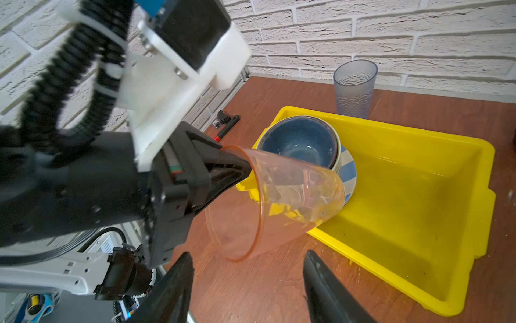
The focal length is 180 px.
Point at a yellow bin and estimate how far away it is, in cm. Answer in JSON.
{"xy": [418, 133], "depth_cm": 31.5}
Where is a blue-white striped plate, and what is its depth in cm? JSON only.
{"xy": [350, 170], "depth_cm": 37.4}
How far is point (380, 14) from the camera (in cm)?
40.9
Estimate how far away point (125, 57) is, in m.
0.083
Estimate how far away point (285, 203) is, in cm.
15.5
